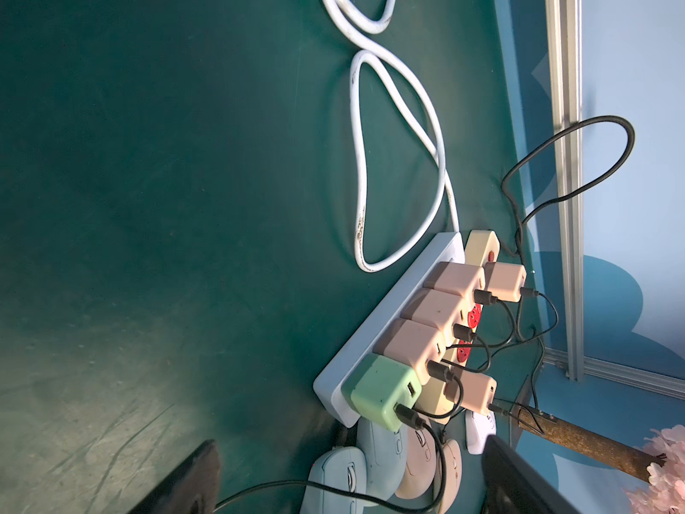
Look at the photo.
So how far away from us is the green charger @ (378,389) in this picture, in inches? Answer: 8in from the camera.
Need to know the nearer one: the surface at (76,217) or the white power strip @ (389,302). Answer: It looks like the surface at (76,217) is nearer.
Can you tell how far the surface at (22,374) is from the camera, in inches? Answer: Its depth is about 5in.
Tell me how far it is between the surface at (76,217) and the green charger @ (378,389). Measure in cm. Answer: Looks like 19cm.
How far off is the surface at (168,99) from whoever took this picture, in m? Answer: Estimated at 0.15m.
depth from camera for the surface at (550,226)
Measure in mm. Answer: Maybe 566mm.
